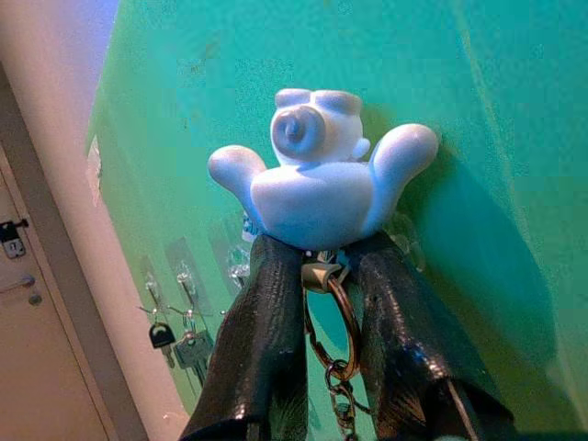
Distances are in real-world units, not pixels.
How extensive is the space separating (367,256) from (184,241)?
171mm

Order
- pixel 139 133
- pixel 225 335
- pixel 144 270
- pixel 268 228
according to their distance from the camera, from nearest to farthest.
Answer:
pixel 225 335 → pixel 268 228 → pixel 139 133 → pixel 144 270

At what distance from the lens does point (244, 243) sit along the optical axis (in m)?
0.167

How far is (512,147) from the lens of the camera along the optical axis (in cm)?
7.6

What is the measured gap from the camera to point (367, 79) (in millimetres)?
96

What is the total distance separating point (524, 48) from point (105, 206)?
1.328 ft

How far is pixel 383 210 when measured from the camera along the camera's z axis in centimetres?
8.6

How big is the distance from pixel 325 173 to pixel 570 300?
0.058 m

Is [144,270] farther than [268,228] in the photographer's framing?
Yes

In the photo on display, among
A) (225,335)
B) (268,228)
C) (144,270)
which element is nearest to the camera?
(225,335)

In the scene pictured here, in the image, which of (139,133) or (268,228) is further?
(139,133)

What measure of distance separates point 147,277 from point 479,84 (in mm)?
324

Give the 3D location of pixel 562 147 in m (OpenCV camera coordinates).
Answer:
(0.050, -0.013, 0.070)

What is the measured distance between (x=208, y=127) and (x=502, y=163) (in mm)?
120

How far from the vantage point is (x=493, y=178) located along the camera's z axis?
3.18 inches

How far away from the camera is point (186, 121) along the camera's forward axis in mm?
178

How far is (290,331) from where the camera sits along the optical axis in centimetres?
6.6

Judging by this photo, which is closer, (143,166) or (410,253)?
(410,253)

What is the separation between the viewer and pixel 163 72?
18.0cm

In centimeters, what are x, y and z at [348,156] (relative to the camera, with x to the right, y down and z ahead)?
(1.3, -1.4, 8.9)

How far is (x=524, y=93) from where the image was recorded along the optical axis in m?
0.072

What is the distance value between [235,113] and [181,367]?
183 mm

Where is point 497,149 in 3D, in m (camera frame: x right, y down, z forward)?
(0.043, -0.014, 0.078)
